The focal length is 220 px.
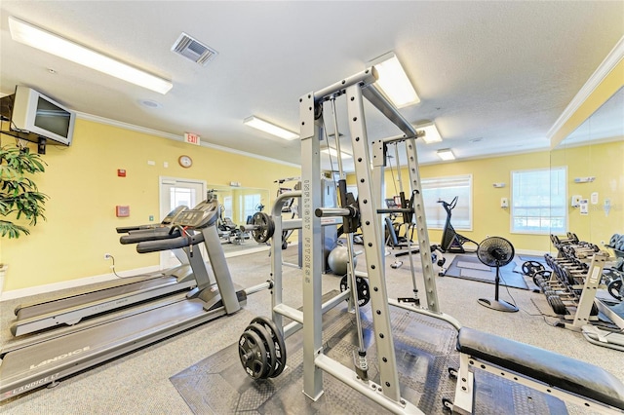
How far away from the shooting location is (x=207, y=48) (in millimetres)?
2180

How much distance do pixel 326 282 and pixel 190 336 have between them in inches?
85.3

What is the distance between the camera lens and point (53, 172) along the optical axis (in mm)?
3369

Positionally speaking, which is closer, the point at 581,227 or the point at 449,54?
the point at 449,54

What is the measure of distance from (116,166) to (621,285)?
7.58 m

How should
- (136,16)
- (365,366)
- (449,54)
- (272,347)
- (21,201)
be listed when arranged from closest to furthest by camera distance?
1. (365,366)
2. (272,347)
3. (136,16)
4. (449,54)
5. (21,201)

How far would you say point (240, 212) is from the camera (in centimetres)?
703

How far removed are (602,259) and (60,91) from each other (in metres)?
6.71

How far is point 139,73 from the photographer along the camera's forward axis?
98.0 inches

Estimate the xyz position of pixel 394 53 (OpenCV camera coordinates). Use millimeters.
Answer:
(850, -1594, 2227)

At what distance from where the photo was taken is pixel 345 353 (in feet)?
6.31

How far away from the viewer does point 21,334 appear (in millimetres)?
2158

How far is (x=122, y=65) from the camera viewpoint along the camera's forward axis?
2.36 m

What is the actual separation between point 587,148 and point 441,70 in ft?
10.2

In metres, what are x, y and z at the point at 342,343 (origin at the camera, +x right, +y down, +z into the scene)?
(0.29, 1.30, 2.06)

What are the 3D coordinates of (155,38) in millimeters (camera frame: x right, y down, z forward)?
(-1489, -1610, 2055)

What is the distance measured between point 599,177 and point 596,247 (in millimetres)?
1524

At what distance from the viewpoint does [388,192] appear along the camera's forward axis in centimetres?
817

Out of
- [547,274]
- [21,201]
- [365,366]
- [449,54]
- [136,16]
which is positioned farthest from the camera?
[547,274]

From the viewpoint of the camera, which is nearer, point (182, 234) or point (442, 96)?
point (182, 234)

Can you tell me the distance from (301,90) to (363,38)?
1116mm

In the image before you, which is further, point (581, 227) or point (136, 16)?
point (581, 227)

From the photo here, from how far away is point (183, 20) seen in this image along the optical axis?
1.87 meters
